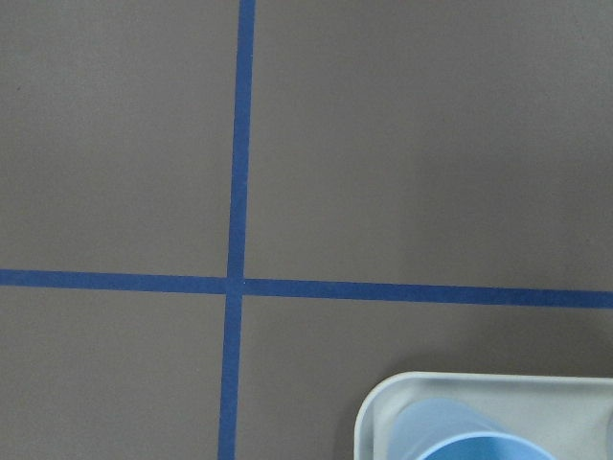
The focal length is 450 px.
From the lens, the spot at (530, 74) is about 26.5 centimeters away.
The spot at (262, 22) is at a depth of 27.5 centimeters.
From where the picture was taken, the spot at (255, 338) is about 26.1 centimeters away.
A string stretched from the spot at (262, 22) to the spot at (38, 392) would measure 26.2 centimeters.
Taking depth into account, the spot at (577, 305) and the spot at (255, 338) are 18.6 centimeters apart.
